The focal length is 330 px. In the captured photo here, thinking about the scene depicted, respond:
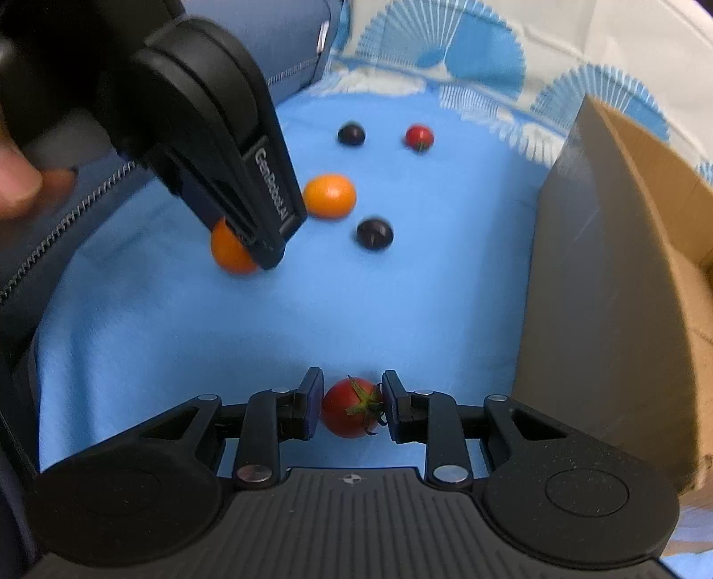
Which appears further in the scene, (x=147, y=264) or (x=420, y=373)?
(x=147, y=264)

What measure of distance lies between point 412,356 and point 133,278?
0.209m

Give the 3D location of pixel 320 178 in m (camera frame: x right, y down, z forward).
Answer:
(-0.026, -0.094, 0.247)

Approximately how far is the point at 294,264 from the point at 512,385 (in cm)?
17.3

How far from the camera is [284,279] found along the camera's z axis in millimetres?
227

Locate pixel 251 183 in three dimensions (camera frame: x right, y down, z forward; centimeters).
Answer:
(-2.8, -3.1, 8.3)

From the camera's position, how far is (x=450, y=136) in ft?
1.195

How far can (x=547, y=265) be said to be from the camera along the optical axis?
0.220 metres

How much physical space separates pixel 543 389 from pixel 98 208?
35.0 cm

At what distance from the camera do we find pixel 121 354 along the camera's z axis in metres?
0.179

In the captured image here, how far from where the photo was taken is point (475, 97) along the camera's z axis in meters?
0.441

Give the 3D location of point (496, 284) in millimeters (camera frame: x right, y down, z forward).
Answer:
(114, -12, 248)

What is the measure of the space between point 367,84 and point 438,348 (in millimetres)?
449

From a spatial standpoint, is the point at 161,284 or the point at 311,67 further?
the point at 311,67

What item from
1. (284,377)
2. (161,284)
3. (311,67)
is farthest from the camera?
(311,67)

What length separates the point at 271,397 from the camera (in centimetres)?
9.3

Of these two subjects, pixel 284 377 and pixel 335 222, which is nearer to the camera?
pixel 284 377

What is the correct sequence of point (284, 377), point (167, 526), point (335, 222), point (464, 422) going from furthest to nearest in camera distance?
point (335, 222) → point (284, 377) → point (464, 422) → point (167, 526)

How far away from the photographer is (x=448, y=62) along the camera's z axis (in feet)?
1.378

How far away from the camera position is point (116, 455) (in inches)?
2.05

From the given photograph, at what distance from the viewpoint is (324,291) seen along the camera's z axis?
0.225 meters

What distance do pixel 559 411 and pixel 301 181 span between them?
0.269 metres

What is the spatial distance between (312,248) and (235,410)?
0.171m
